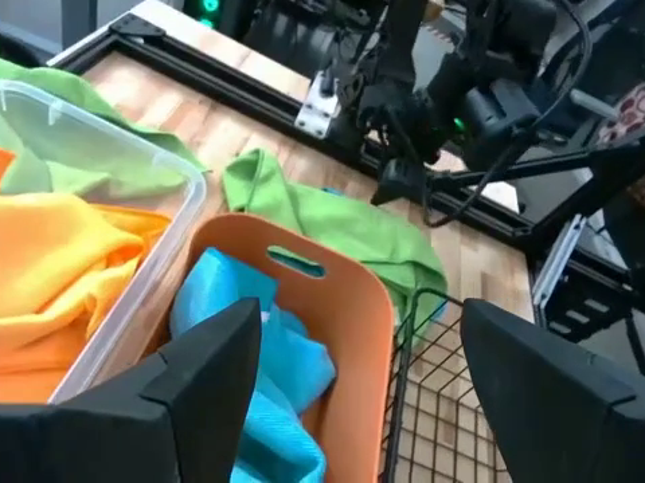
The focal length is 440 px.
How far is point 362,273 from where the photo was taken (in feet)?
1.307

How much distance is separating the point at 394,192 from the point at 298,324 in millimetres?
199

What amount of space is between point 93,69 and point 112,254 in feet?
1.296

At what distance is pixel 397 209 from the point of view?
66.0cm

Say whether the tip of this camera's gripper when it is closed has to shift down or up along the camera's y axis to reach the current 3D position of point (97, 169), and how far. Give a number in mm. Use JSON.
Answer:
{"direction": "up", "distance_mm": 80}

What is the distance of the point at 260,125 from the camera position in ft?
2.144

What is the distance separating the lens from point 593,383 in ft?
0.210

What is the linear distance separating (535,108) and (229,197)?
1.119ft

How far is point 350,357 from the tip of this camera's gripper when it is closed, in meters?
0.317

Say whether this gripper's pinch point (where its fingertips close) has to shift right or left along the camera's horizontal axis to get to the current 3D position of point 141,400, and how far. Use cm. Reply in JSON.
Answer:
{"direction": "left", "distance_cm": 3.6}

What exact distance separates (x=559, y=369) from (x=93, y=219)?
33.0 centimetres

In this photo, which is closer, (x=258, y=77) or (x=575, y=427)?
(x=575, y=427)

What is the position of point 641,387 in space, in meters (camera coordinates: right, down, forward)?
(0.047, 0.022, 0.063)

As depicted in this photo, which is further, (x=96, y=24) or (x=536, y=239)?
(x=96, y=24)

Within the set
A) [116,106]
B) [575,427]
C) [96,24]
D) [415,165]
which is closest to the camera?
[575,427]

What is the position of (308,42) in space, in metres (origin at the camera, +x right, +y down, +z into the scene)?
(-0.082, -1.164, 2.543)

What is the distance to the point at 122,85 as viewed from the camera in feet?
1.938

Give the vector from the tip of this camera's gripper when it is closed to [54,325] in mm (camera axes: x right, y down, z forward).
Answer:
(-179, 33, 162)

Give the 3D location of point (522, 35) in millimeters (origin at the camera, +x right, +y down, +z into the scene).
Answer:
(186, -193, 403)

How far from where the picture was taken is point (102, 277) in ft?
0.894

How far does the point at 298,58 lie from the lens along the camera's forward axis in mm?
2404

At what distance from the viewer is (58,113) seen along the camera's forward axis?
337mm

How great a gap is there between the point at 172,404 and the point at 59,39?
227.5cm

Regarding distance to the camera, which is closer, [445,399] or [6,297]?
[6,297]

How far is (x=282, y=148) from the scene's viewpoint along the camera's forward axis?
2.111ft

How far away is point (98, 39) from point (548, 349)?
700 mm

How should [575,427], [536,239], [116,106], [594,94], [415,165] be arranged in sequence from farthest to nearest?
[594,94]
[536,239]
[116,106]
[415,165]
[575,427]
